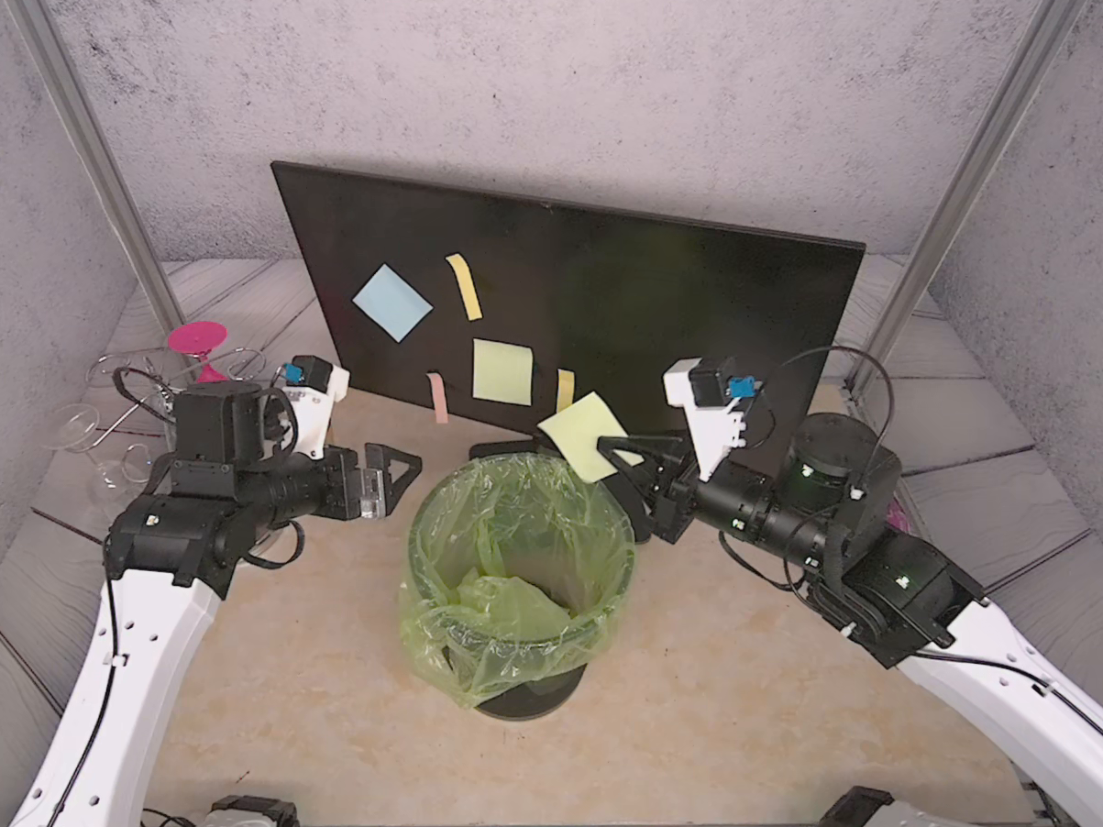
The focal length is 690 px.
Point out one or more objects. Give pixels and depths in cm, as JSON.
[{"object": "green square sticky note", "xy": [502, 371], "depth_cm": 82.9}, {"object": "small pink strip note", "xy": [440, 402], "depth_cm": 93.2}, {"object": "yellow strip sticky note", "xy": [472, 304], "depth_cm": 77.2}, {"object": "black mesh trash bin", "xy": [517, 563], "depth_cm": 88.4}, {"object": "chrome wire glass rack", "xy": [126, 419], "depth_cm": 80.2}, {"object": "green plastic bin liner", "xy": [520, 562], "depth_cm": 88.3}]
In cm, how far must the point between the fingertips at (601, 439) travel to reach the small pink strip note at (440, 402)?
35.4
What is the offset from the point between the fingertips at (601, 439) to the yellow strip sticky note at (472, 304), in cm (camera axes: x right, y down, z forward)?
-12.1, -14.9, 14.8
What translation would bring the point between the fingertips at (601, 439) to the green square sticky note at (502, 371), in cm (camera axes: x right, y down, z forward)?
-8.7, -8.0, 20.4
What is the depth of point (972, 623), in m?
0.457
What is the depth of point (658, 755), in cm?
83.6
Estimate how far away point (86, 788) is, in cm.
39.4
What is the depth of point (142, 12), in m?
0.817
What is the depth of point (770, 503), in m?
0.539
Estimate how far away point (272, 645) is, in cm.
92.4
